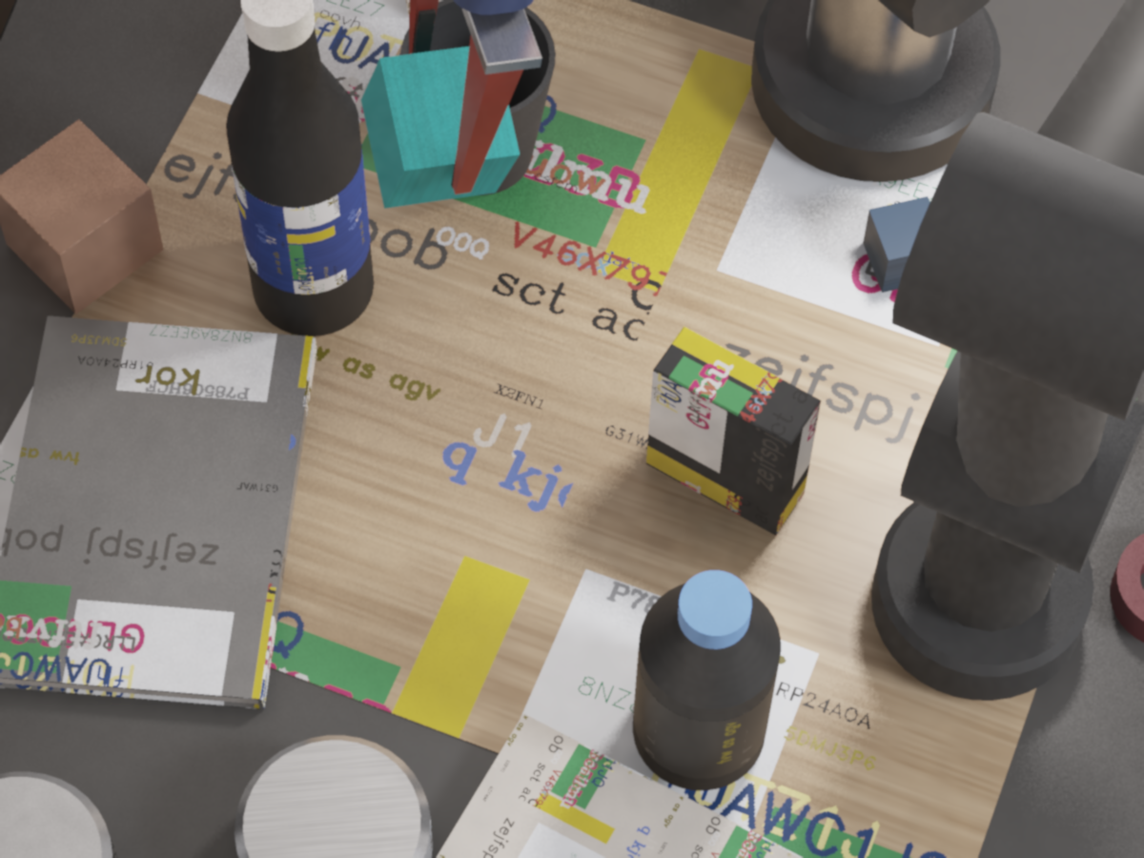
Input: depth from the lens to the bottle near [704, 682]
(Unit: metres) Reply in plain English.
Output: Somewhere near 1.21 meters.
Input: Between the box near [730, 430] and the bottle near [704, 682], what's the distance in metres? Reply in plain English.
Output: Roughly 0.14 meters in a straight line.
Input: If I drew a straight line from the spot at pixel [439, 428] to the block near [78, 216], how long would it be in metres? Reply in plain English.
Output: roughly 0.20 meters
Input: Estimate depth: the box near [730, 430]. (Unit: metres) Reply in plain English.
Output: Around 1.30 meters.
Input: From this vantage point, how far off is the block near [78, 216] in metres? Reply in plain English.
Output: About 1.37 meters.
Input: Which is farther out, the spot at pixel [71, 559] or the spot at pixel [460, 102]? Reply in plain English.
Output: The spot at pixel [71, 559], I'd say.
